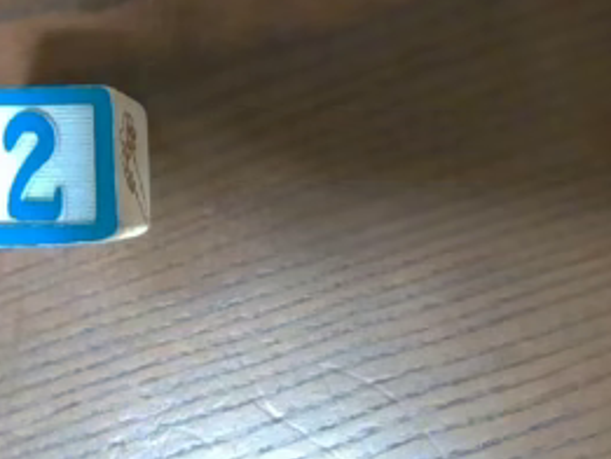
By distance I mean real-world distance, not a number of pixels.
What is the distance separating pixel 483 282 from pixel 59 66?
4.34 inches

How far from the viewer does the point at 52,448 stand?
0.179m

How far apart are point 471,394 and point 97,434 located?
88mm

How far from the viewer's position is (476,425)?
0.179 meters

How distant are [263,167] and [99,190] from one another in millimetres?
43

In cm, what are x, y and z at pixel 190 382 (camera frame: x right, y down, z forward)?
(-2.6, 3.6, 17.9)

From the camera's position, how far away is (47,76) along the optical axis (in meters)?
0.177

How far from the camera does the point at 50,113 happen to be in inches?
5.77

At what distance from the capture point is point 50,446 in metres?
0.179

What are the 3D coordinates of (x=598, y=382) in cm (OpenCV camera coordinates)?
(7.0, 3.7, 17.8)

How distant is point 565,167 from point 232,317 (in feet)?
0.282

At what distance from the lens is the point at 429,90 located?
177 mm

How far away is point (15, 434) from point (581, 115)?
0.152 m

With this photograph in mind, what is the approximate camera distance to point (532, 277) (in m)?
0.178

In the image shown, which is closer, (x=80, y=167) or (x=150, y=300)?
(x=80, y=167)

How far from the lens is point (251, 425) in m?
0.179

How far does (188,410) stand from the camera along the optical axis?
17.9 centimetres

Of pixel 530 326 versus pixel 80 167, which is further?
pixel 530 326

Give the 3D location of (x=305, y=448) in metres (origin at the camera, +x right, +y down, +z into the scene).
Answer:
(0.000, 0.051, 0.179)
